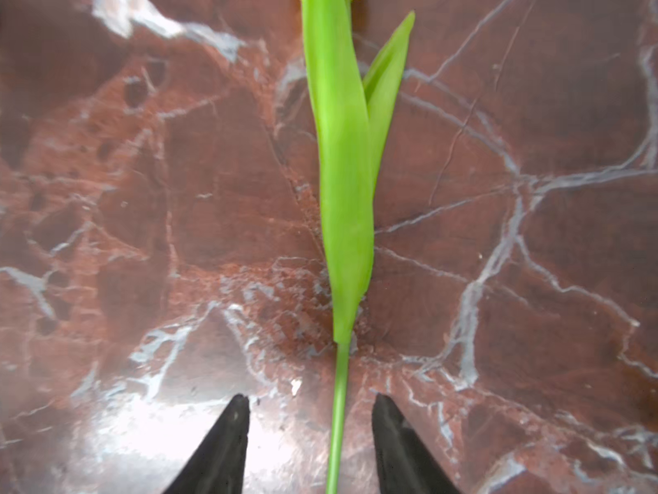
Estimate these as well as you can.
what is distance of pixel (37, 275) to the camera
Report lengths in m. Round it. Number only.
0.11

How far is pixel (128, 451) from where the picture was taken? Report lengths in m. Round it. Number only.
0.12

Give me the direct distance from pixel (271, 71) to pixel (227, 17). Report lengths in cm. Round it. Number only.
3

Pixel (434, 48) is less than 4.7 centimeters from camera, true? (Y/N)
N

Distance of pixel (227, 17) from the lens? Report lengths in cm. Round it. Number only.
11

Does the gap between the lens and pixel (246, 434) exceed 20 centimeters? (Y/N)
N

